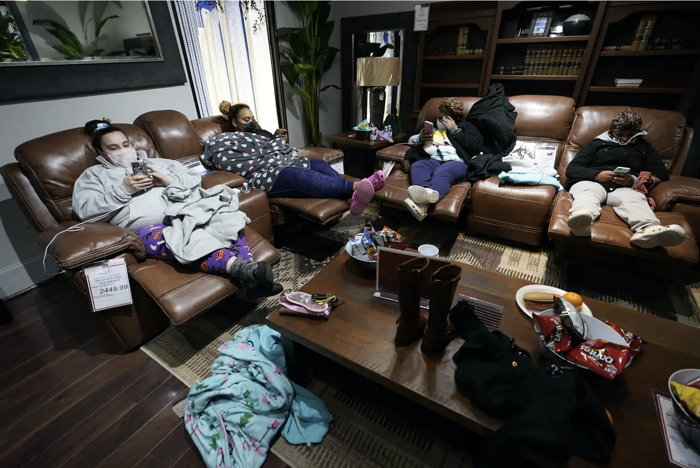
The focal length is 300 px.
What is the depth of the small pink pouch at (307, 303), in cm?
114.4
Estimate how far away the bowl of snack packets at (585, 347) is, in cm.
90.2
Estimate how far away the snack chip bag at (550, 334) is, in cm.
91.6
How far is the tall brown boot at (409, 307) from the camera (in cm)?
92.4
